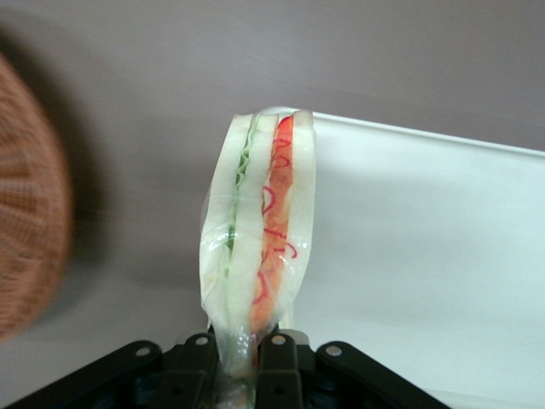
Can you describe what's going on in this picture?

A black gripper is holding a sandwich in clear wrapping above a plain grey surface. A white tray-like object is on the right, and part of a round brown woven basket shows at the left edge.

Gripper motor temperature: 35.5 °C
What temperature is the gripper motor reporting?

The gripper motor is reporting 35.5 °C.

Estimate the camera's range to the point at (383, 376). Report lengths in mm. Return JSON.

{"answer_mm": 97}

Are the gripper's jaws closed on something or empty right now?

The jaws are closed on the gathered end of a clear plastic wrapper.

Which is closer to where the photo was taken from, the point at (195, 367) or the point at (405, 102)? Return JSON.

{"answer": "point at (195, 367)"}

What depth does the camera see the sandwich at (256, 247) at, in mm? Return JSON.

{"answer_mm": 146}

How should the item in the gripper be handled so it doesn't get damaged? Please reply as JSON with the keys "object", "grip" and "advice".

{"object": "sandwich", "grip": "gentle", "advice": "Hold it lightly, move it slowly and set it down softly so the bread and filling are not squashed."}

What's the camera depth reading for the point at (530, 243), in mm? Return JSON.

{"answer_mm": 286}

